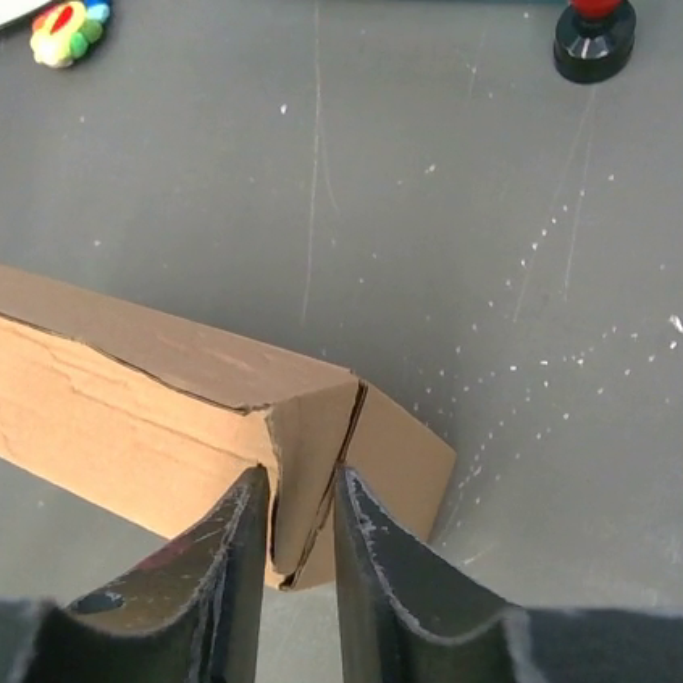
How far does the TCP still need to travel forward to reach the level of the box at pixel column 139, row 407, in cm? Roughly 3 cm.
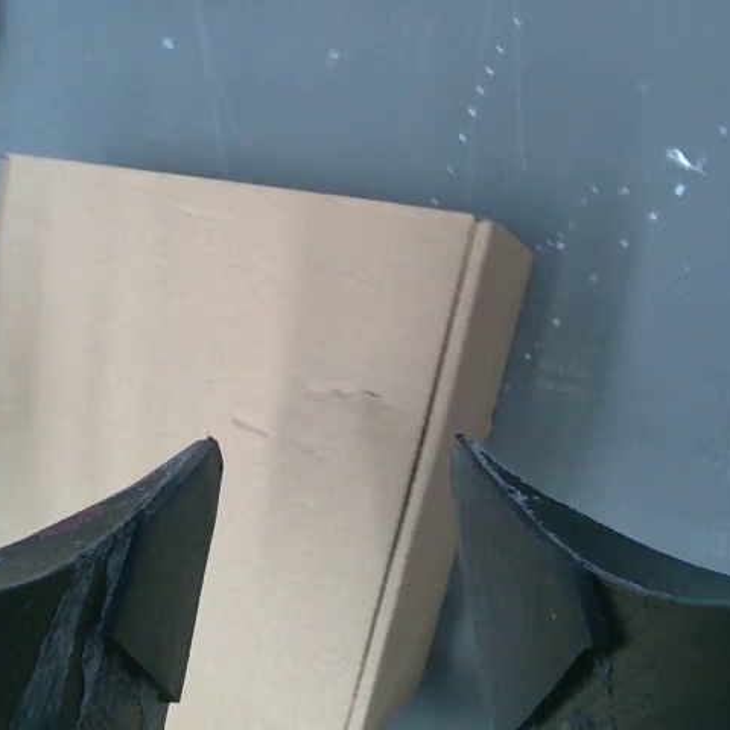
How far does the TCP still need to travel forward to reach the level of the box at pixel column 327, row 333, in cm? Roughly 6 cm.
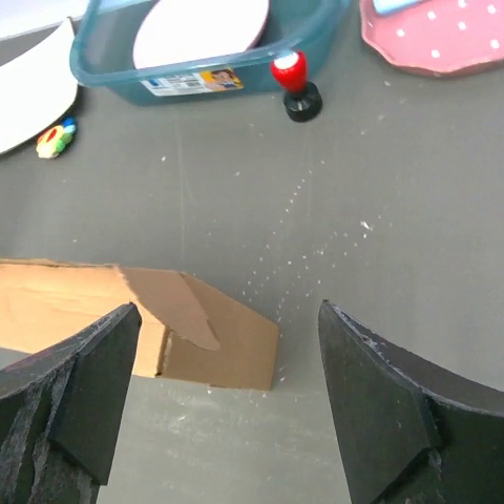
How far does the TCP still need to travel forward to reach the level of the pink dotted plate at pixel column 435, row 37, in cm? Roughly 36 cm.
